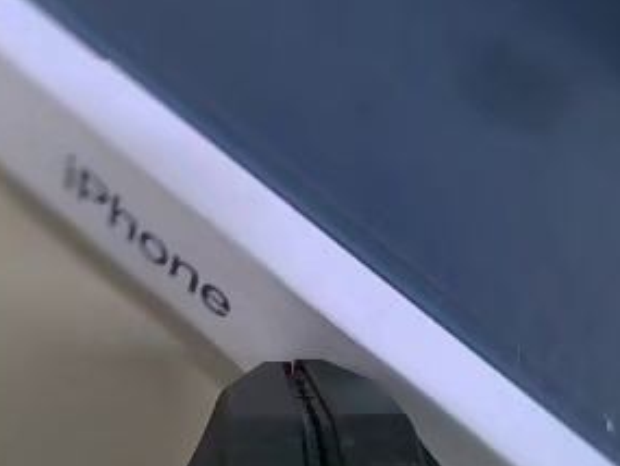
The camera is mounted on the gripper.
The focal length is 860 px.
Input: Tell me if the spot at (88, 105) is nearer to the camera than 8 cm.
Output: no
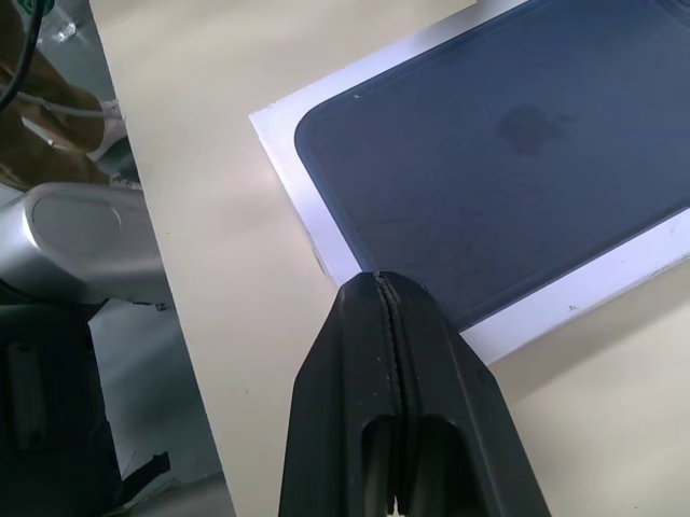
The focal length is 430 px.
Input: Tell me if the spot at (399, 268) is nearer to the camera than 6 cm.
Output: no
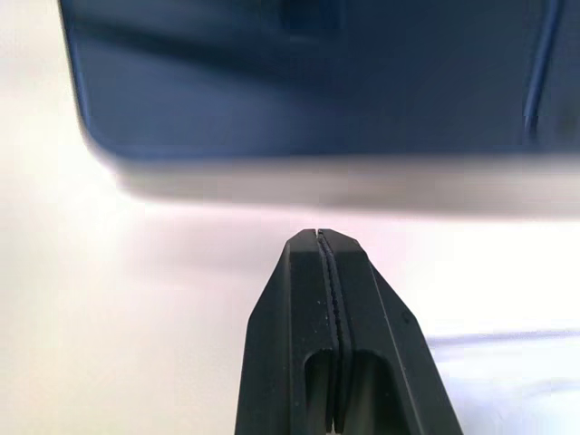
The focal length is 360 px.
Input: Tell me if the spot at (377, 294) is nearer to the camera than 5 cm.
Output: no
